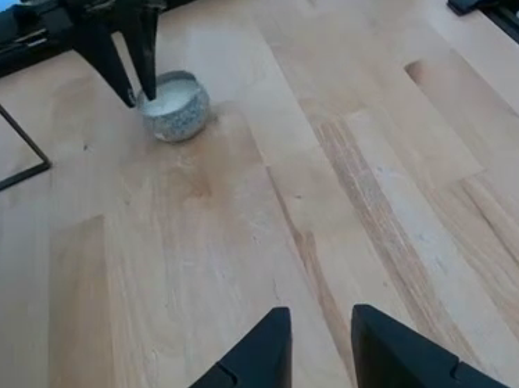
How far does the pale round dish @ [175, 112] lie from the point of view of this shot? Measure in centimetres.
roughly 37.6 cm
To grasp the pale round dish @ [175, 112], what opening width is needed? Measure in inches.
roughly 2.3 in
